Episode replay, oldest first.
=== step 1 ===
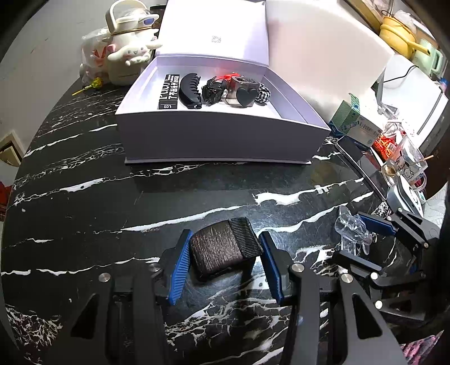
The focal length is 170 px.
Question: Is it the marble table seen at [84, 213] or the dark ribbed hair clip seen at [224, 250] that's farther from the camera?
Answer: marble table

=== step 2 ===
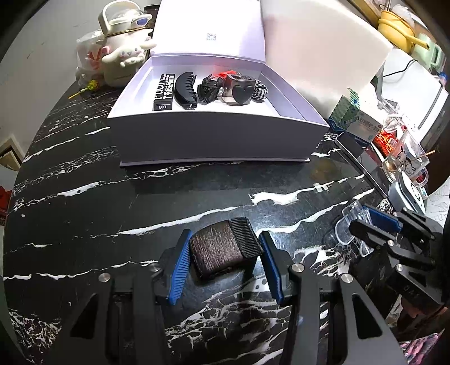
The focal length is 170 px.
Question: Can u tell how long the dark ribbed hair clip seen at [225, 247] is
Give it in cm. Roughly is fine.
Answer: 4

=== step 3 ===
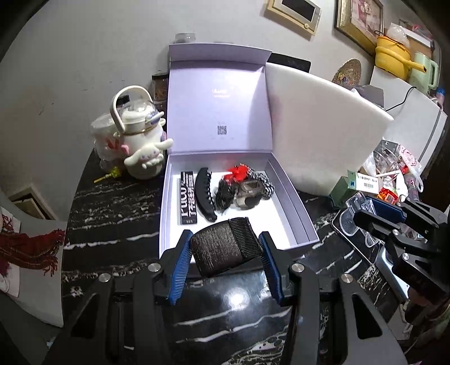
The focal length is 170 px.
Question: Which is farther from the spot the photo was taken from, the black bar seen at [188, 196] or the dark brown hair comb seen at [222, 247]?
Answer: black bar

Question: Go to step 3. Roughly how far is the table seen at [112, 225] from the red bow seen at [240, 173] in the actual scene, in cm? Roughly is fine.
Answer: 27

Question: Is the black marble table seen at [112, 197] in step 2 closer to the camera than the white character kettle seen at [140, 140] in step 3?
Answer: yes

